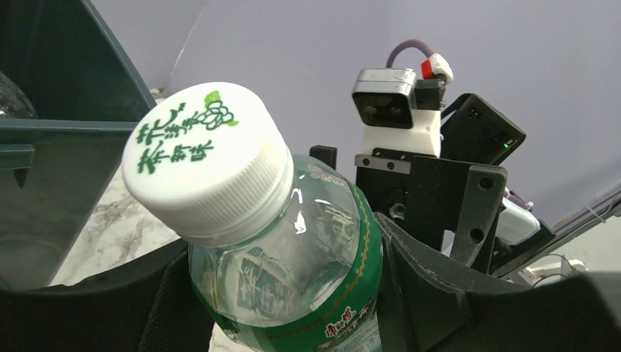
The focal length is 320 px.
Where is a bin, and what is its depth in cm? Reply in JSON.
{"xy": [65, 62], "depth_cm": 35.6}
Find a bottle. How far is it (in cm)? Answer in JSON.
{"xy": [270, 215], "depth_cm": 7.7}
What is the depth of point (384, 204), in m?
0.247
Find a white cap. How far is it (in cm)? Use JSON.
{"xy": [208, 166], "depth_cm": 6.5}
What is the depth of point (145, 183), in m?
0.066
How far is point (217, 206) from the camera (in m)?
0.065
